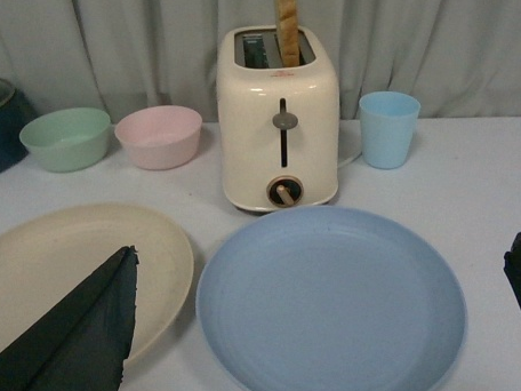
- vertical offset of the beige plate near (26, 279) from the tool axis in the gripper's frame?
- 26.1 cm down.
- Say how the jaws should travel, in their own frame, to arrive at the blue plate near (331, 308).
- 4.9 cm right, 25.6 cm down, 20.2 cm forward.
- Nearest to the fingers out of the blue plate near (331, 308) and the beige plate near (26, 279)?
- The blue plate.
